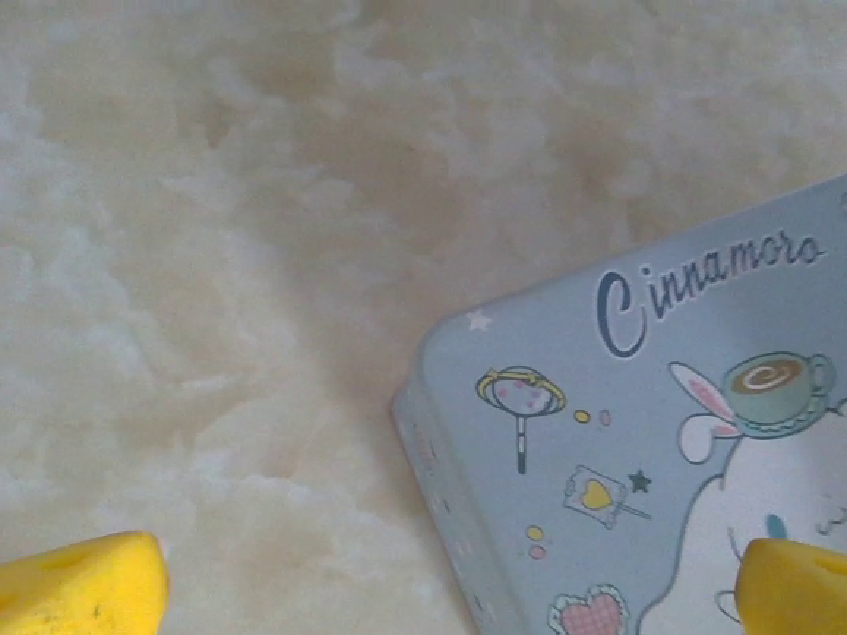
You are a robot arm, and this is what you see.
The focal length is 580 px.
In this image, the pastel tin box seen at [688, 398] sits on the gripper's right.
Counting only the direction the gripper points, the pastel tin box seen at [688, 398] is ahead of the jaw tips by 2.5 inches.
